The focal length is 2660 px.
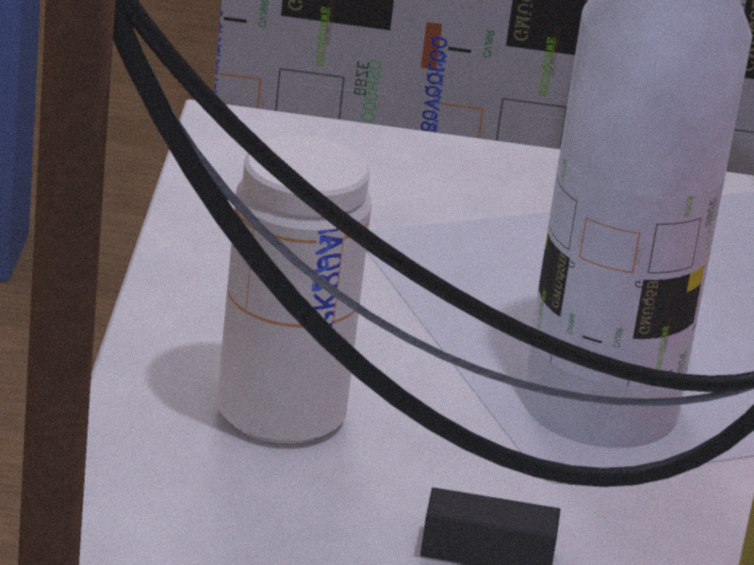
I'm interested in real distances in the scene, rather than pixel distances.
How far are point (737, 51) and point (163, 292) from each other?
383 millimetres

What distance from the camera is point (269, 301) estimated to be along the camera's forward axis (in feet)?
4.48

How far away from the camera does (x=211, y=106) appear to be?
3.206ft

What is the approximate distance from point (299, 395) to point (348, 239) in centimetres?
9.3

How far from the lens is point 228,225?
1.00 m

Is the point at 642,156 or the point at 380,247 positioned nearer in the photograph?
the point at 380,247

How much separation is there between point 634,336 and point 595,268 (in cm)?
4.5

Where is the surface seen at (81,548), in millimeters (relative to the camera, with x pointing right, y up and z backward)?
(-146, -132, -1312)

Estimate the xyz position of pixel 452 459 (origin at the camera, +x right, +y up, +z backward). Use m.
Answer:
(0.041, -0.094, -1.418)

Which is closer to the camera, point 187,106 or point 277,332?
point 277,332

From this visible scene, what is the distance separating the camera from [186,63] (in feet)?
3.17

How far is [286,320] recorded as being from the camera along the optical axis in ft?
4.49

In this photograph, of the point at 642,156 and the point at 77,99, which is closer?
the point at 77,99

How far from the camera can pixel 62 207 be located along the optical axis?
0.97 metres

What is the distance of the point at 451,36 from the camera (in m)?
2.02

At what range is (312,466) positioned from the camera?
139.7 centimetres

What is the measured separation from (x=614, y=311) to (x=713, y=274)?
0.24m
